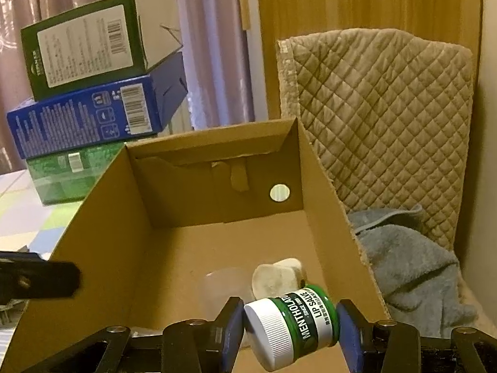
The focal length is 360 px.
Does a rightward nudge carry the cardboard box at <110, 40> toward the centre or away from the centre of the image?
toward the centre
Which side should I shove the cardboard box at <110, 40> from, left or right, so it slides out of the frame across the closer side edge?
right
